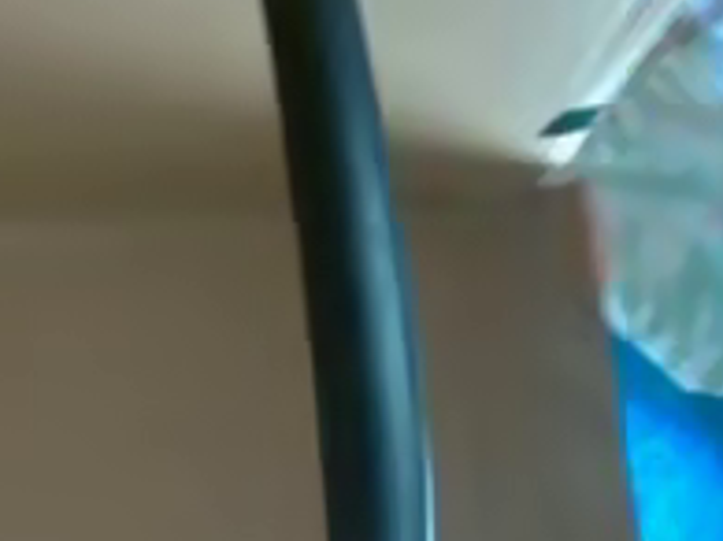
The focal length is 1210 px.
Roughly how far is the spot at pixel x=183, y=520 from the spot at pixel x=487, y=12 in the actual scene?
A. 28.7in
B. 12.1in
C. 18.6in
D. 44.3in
C
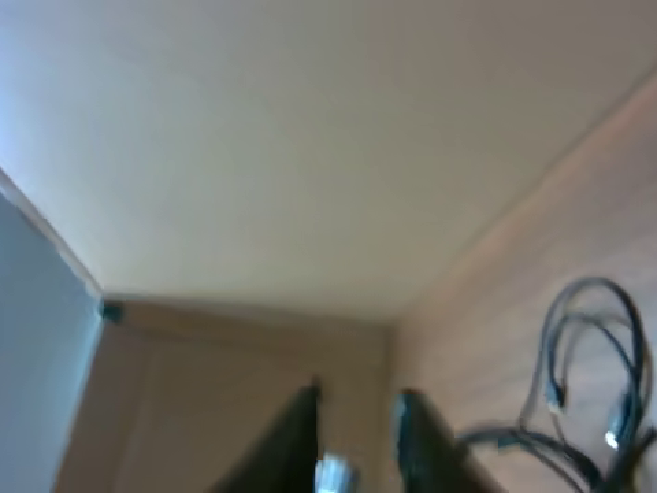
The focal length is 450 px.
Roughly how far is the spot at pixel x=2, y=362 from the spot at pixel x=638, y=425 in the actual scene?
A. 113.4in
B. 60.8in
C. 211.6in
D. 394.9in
A
